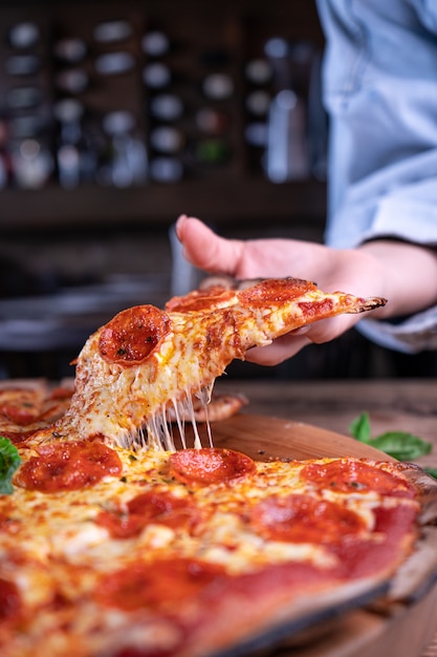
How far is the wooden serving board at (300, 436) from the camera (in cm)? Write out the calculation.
Endpoints: (211, 428), (391, 460)
True size ≈ 10.8 cm
Size in the image = sqrt((391 - 211)^2 + (460 - 428)^2) = 183 px
Focal length ≈ 910 px
Distance from the camera = focal length * true size / size in the image = 910 * 10.8 / 183 = 53.7 cm
